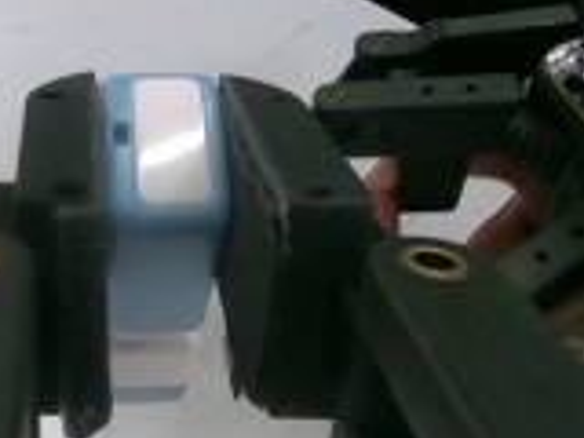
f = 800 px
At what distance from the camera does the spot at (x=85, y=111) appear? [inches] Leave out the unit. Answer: 4.0
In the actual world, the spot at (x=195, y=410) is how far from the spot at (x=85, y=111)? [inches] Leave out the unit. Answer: 5.6
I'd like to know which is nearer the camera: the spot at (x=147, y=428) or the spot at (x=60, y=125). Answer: spot at (x=60, y=125)
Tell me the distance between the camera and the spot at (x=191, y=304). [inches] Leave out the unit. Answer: 4.4
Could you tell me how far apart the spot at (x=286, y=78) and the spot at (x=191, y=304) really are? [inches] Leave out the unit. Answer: 10.9
